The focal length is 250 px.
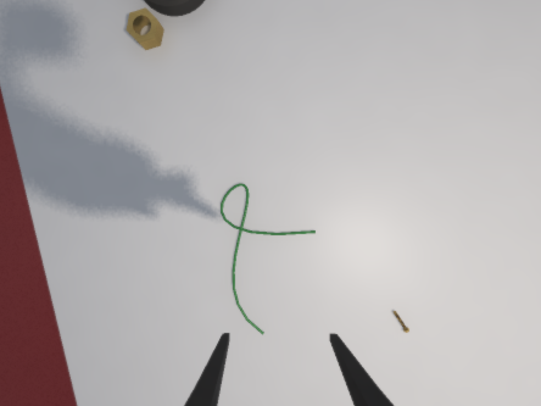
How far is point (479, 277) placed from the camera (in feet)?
1.040

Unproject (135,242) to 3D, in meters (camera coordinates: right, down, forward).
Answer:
(-0.169, 0.049, 0.313)

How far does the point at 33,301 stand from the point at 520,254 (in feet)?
6.009

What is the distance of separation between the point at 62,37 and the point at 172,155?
185mm

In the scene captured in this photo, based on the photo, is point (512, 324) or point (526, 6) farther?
point (512, 324)

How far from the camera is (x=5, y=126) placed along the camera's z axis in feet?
3.907

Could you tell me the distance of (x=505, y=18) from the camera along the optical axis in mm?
295

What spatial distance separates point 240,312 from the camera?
320 millimetres

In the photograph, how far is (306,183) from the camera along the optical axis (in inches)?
12.12

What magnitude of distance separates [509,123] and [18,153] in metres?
0.585

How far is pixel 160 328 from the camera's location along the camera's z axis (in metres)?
0.321

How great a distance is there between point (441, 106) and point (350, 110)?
10.5 cm

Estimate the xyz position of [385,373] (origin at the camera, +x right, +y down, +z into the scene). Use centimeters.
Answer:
(14.6, 21.8, 32.6)

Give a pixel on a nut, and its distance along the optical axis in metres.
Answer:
[144,21], 0.287 metres

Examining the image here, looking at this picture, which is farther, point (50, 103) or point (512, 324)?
point (512, 324)

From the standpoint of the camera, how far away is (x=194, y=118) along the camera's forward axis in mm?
302

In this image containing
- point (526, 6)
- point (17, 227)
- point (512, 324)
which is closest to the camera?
point (526, 6)

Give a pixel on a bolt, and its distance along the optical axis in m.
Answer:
(405, 328), 0.316 m

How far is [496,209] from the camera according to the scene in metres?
0.311
